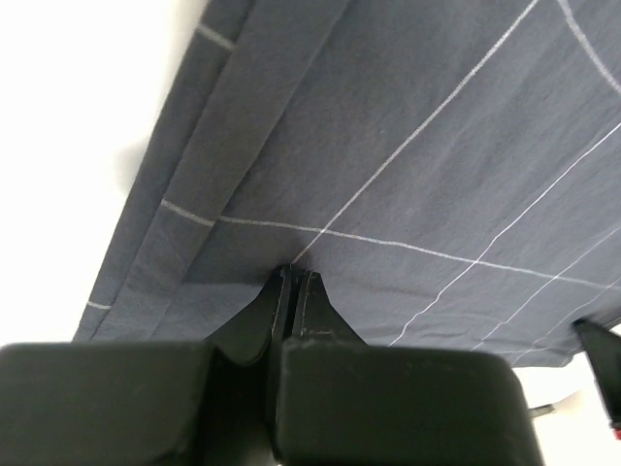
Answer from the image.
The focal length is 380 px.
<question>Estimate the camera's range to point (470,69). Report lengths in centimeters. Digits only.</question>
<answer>10.4</answer>
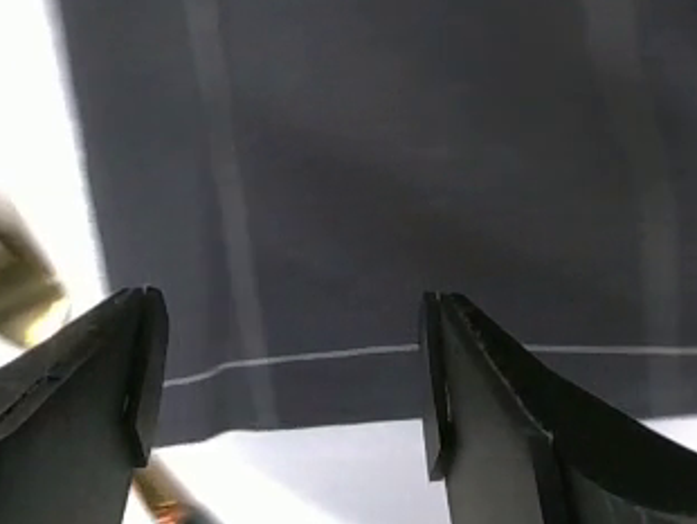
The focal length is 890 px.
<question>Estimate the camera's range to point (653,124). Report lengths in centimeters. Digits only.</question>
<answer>17.9</answer>
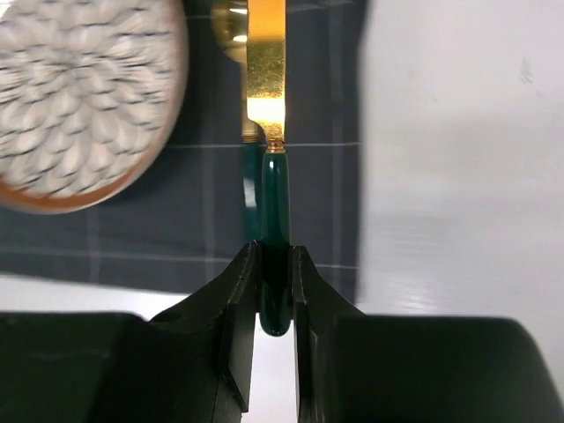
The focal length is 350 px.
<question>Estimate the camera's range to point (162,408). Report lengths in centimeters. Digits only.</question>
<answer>4.5</answer>
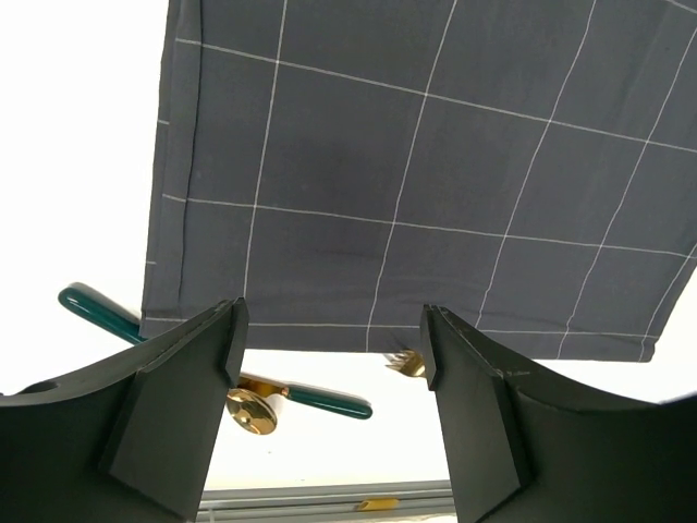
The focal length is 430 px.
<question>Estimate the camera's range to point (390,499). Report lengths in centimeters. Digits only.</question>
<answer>45.1</answer>
